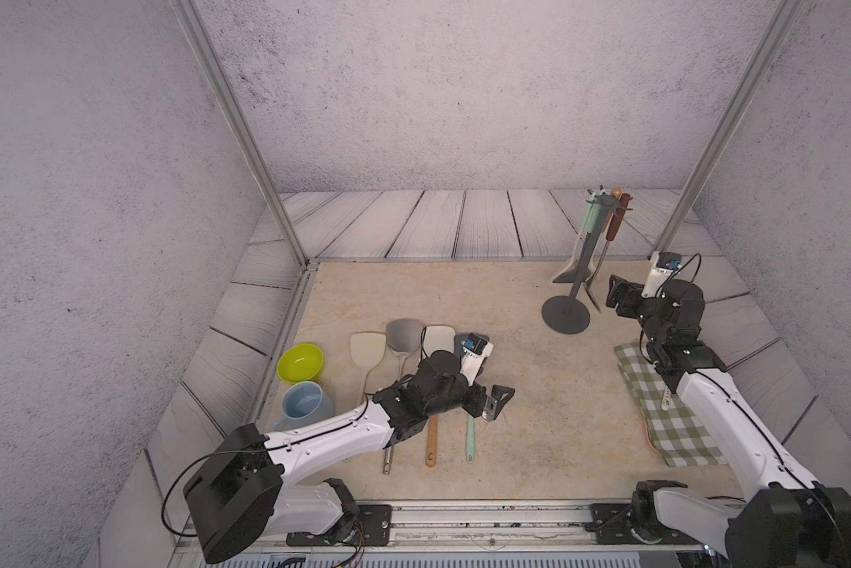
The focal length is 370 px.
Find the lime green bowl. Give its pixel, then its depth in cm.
(300, 362), 97.8 cm
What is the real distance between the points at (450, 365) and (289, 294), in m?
0.794
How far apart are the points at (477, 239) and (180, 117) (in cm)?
79.6
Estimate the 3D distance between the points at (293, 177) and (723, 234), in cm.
116.0
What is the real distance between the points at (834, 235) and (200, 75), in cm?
129.3
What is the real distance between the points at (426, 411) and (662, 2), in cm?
91.6
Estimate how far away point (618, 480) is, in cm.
80.4
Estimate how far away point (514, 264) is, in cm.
123.5
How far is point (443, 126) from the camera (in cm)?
94.3
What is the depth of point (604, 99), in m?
0.891
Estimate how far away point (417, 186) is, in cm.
107.1
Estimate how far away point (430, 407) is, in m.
0.643
